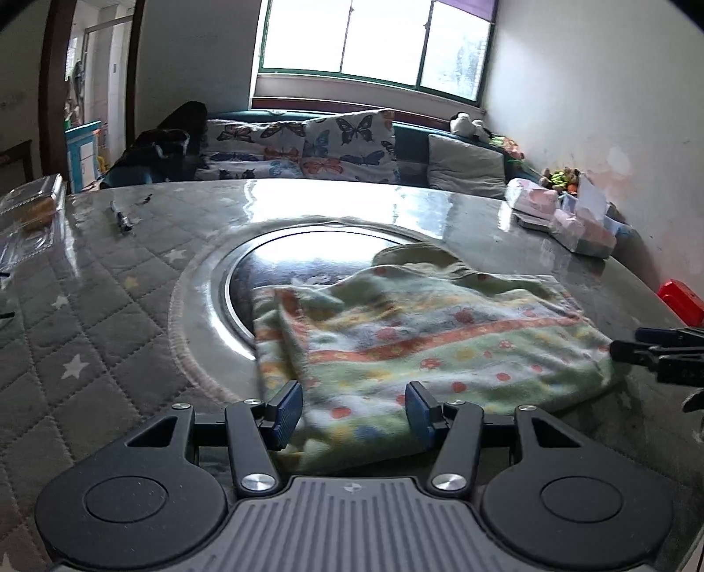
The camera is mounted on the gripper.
Input: Is it the case that the spot at pixel (322, 170) is closer to the camera than the spot at pixel (253, 208)?
Options: Yes | No
Output: No
Input: What depth does the camera see the spot at pixel (241, 40) at?
Options: 301 centimetres | 64 centimetres | 139 centimetres
Output: 139 centimetres
Input: Please give distance of the spot at pixel (241, 40) from the spot at pixel (322, 170).
Options: 615 centimetres | 340 centimetres | 188 centimetres | 104 centimetres
Output: 104 centimetres
Input: What is the depth value of the spot at pixel (527, 159)?
Options: 215 centimetres | 710 centimetres | 391 centimetres
Output: 215 centimetres
